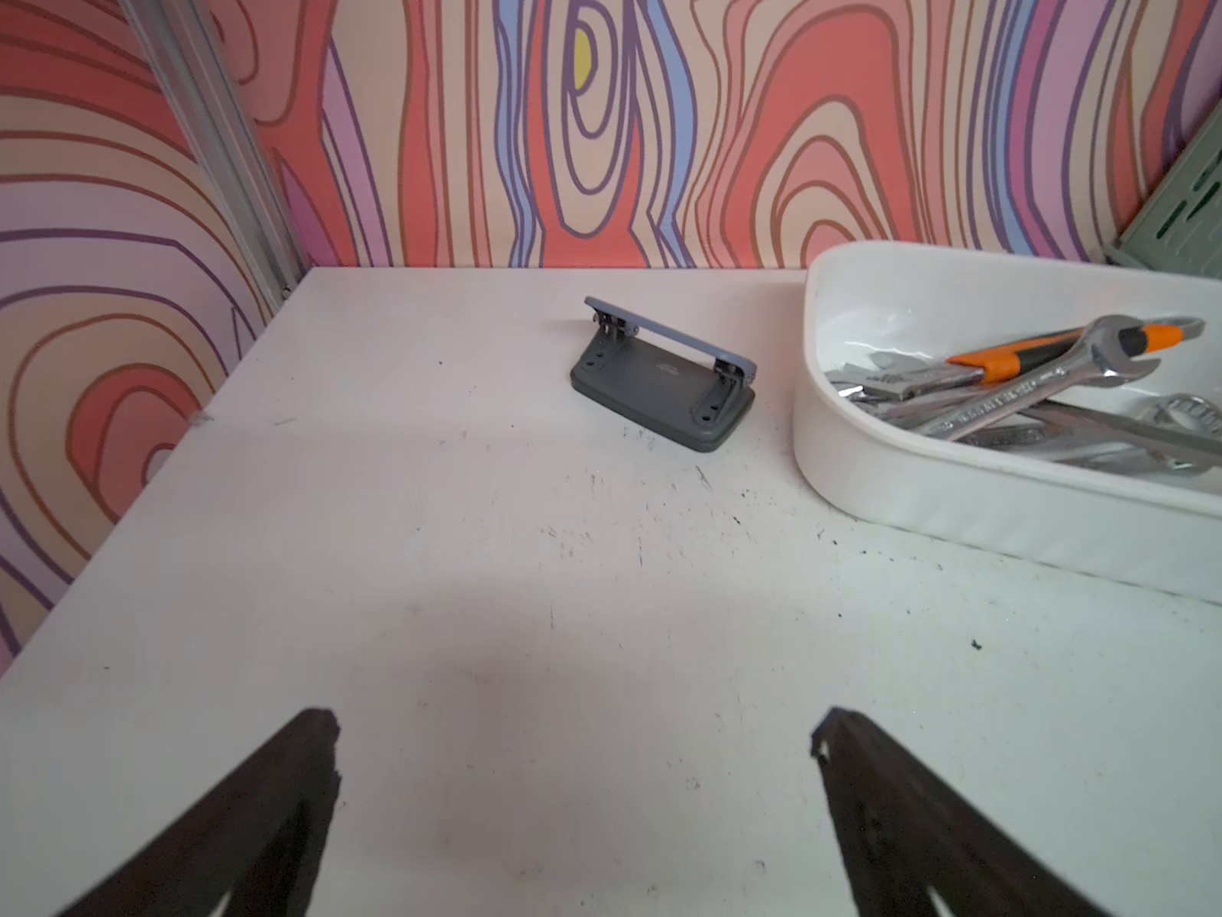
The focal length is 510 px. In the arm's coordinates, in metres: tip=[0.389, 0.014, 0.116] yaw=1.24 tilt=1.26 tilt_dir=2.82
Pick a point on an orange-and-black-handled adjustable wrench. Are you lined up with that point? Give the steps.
Orange-and-black-handled adjustable wrench: pixel (980, 367)
Spot straight below the gripper: (584, 860)
Offset right in the image ≈ 0.216 m
Offset up in the image ≈ 0.193 m
Image right, in the arm's axes = (cos(yaw), sin(yaw)) = (cos(1.24), sin(1.24)) = (0.325, 0.946)
Image up, in the arm's axes = (-sin(yaw), cos(yaw)) = (-0.946, 0.325)
Move = offset right × image right + offset up × image up = 0.216 × (0.325, 0.946) + 0.193 × (-0.946, 0.325) = (-0.112, 0.267) m
New position = tip + move = (0.389, 0.014) + (-0.112, 0.267) = (0.277, 0.281) m
Length of the move = √((-0.112)² + 0.267²) = 0.290 m
Lined up (within 0.02 m)? 0.290 ≥ 0.02, so no
